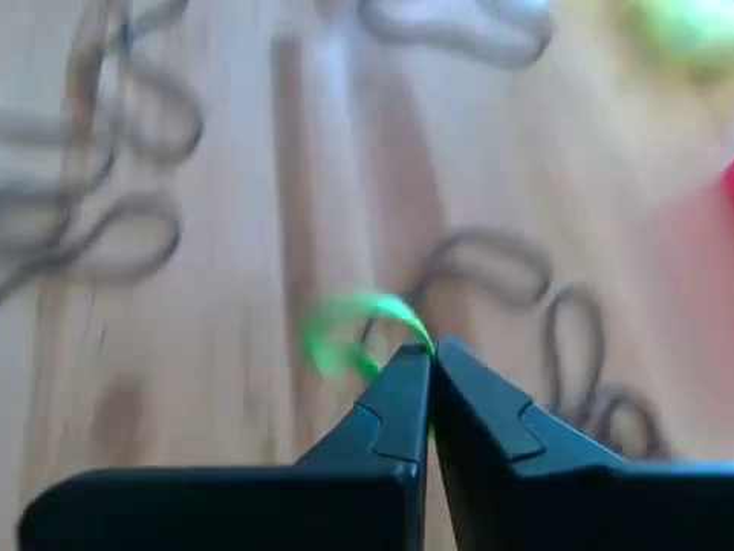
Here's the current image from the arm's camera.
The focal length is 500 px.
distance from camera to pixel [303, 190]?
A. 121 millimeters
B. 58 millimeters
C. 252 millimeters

C

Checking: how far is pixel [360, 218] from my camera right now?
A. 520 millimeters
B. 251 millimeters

B

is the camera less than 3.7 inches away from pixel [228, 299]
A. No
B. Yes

A

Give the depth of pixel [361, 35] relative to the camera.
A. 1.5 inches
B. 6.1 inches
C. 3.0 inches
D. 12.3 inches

D

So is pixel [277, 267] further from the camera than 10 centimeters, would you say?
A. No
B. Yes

B

